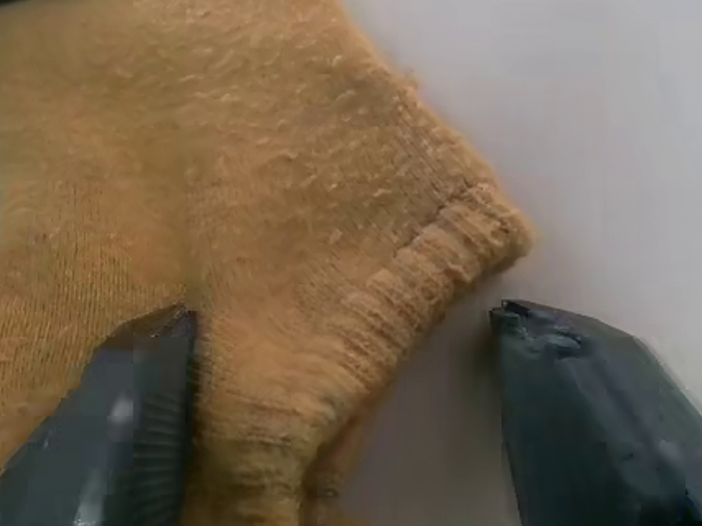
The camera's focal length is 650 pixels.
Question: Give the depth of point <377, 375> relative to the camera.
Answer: 8.9 cm.

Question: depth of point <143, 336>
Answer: 7.9 cm.

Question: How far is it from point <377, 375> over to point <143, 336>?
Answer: 3.2 cm.

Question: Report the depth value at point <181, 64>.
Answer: 11.4 cm.

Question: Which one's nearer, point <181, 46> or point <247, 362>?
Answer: Point <247, 362>.

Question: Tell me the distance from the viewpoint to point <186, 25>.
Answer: 11.7 cm.

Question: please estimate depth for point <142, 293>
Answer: 9.9 cm.

